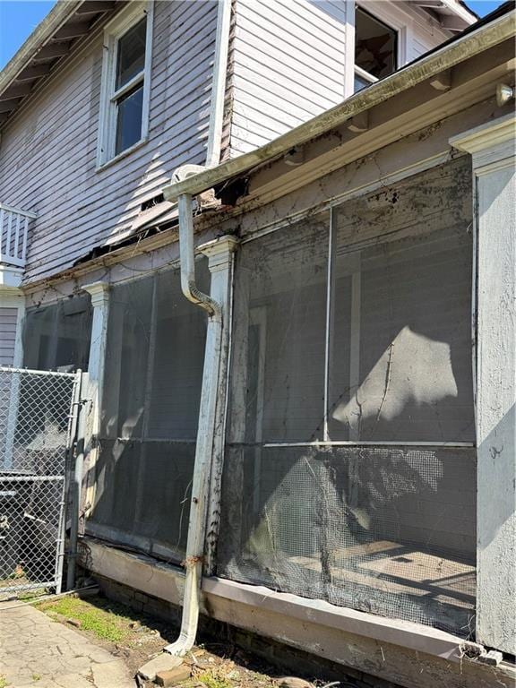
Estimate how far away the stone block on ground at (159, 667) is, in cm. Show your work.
Edge pixels: (141, 678), (177, 656)
True size ≈ 26.9 cm
Apparent size = √((177 - 141)² + (678 - 656)²) = 42 px
Focal length ≈ 600 px
Depth = focal length × true size / apparent size = 600 × 26.9 / 42 = 384.3 cm
